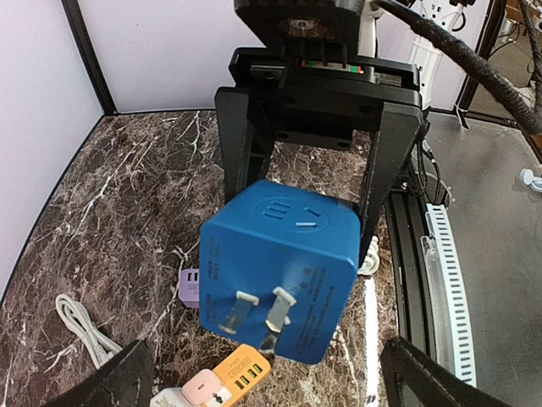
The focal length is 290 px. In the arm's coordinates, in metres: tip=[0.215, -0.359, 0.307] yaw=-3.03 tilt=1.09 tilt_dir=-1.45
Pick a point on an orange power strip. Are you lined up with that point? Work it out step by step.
Orange power strip: at (241, 369)
Where the gripper would land if lowered vertically: (276, 389)
Error right in the image ≈ -0.041 m
Error up in the image ≈ 0.025 m
Image right, in the arm's axes = (cos(yaw), sin(yaw)) = (cos(-3.03), sin(-3.03)) = (-0.994, -0.111)
Image up, in the arm's axes = (-sin(yaw), cos(yaw)) = (0.111, -0.994)
Move = error right * image right + error up * image up = -0.041 * (-0.994, -0.111) + 0.025 * (0.111, -0.994) = (0.044, -0.020) m
New position = tip + move = (0.215, -0.359) + (0.044, -0.020) = (0.259, -0.379) m
Distance to move = sqrt(0.044^2 + (-0.020)^2) = 0.048 m
Lined up (within 0.02 m)? 0.048 >= 0.02, so no
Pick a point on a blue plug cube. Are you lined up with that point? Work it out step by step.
Blue plug cube: at (279, 267)
Where the gripper would land if lowered vertically: (276, 389)
Error right in the image ≈ 0.004 m
Error up in the image ≈ 0.031 m
Image right, in the arm's axes = (cos(yaw), sin(yaw)) = (cos(-3.03), sin(-3.03)) = (-0.994, -0.111)
Image up, in the arm's axes = (-sin(yaw), cos(yaw)) = (0.111, -0.994)
Move = error right * image right + error up * image up = 0.004 * (-0.994, -0.111) + 0.031 * (0.111, -0.994) = (-0.001, -0.031) m
New position = tip + move = (0.215, -0.359) + (-0.001, -0.031) = (0.214, -0.390) m
Distance to move = sqrt((-0.001)^2 + (-0.031)^2) = 0.031 m
Lined up (within 0.02 m)? 0.031 >= 0.02, so no
